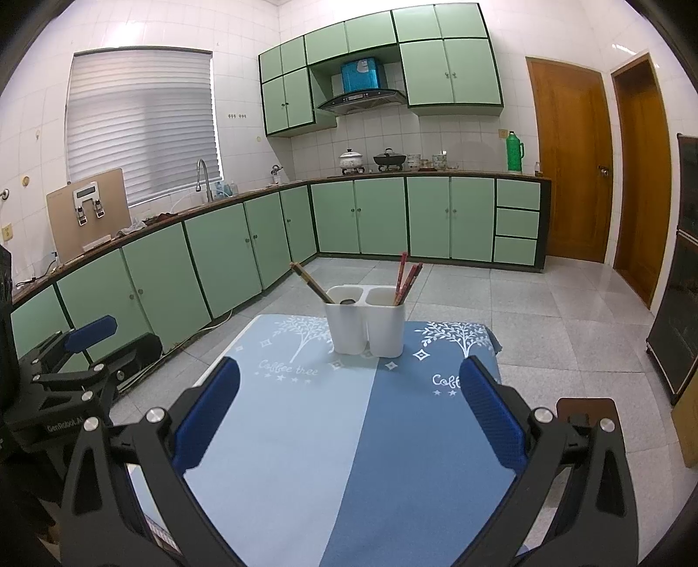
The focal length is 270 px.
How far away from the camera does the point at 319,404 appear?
415 millimetres

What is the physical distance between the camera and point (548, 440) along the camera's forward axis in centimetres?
5.4

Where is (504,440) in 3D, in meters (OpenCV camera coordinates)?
(0.054, 0.055, 0.071)

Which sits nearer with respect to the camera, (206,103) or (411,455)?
(411,455)

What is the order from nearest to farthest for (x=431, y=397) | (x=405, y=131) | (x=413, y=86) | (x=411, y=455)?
1. (x=411, y=455)
2. (x=431, y=397)
3. (x=413, y=86)
4. (x=405, y=131)

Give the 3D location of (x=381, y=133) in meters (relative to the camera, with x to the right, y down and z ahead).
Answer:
(0.321, -1.546, 2.404)

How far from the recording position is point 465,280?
1.880m

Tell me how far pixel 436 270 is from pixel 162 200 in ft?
7.441

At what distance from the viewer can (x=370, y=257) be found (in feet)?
8.185

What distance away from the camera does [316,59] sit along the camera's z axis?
186.2 cm

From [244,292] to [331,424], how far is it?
1.650 meters

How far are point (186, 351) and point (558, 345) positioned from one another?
2146 millimetres

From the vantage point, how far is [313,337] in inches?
23.42

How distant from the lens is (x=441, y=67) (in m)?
1.515

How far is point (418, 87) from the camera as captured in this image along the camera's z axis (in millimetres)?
1684

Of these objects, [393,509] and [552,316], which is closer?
[393,509]

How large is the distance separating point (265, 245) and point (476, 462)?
1983 mm

